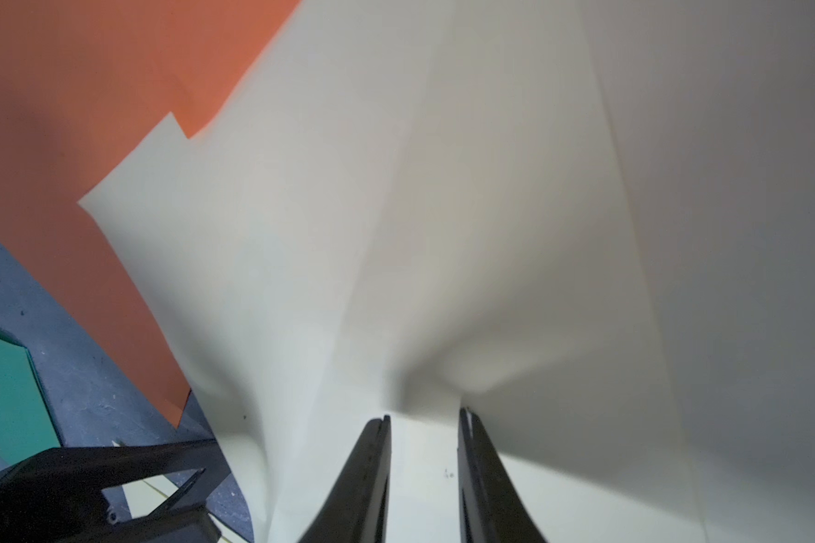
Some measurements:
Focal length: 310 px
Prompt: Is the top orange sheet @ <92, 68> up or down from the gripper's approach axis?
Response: Up

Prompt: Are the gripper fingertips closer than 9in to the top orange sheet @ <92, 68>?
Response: Yes

